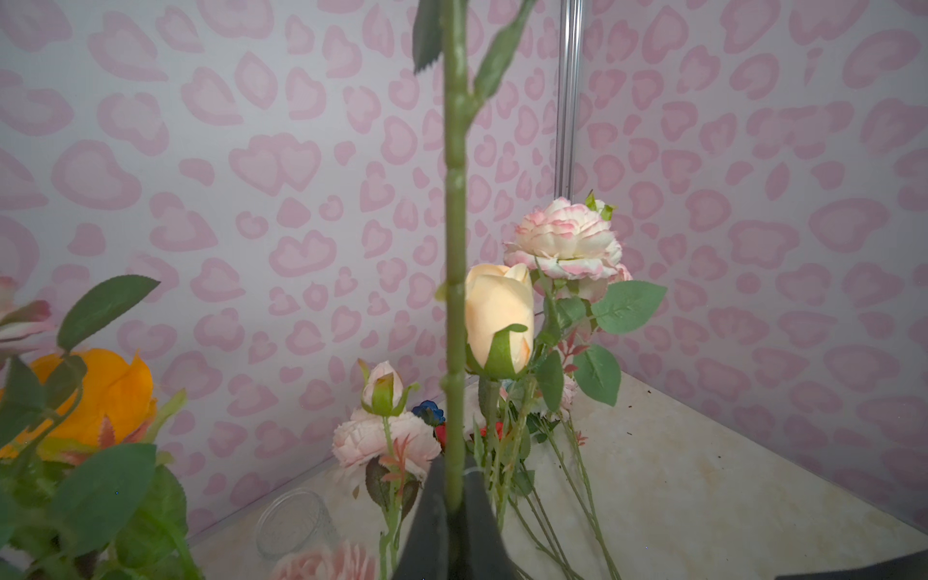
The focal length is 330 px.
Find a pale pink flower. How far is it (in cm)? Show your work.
Pixel: (353, 558)
Endpoints: (281, 561), (375, 561)
Size in pixels = 375 - 281 = 94 px
True size ≈ 4.8 cm
Distance = focal length × true size / size in pixels = 330 × 4.8 / 94 = 16.9 cm
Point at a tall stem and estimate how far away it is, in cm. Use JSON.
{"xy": [459, 105], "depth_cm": 6.0}
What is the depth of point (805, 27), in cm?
44.0
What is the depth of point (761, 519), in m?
0.465
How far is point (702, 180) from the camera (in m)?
0.581
